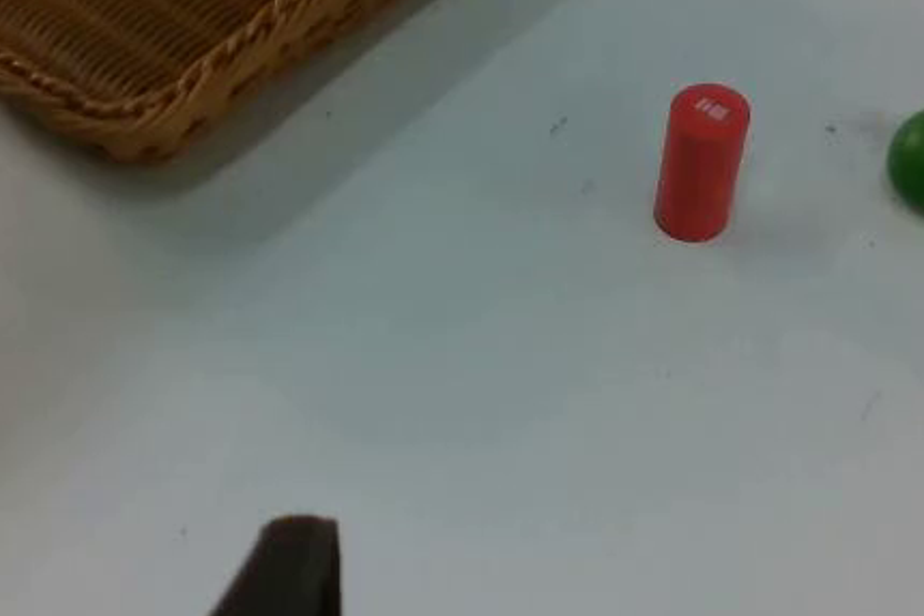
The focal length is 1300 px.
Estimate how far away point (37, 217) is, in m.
0.538
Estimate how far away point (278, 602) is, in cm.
9.4
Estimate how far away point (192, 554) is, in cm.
43.5
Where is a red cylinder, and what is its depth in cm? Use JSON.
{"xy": [708, 119], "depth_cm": 47.4}
